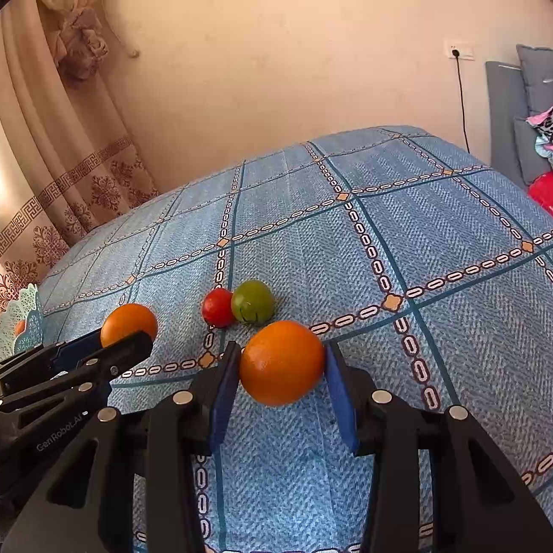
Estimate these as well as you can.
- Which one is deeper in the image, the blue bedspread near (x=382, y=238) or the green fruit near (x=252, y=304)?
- the blue bedspread
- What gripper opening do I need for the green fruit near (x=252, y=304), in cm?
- 2.8cm
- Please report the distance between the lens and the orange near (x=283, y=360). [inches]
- 4.0in
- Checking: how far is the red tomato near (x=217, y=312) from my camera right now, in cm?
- 17.2cm
